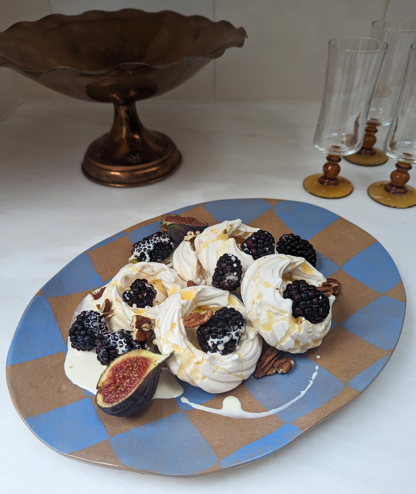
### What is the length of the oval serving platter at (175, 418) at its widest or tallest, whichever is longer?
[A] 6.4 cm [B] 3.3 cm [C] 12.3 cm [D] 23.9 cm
[D]

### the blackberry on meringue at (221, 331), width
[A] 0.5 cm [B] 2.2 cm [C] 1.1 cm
[B]

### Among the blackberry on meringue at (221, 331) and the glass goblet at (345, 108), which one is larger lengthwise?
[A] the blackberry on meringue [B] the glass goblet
[B]

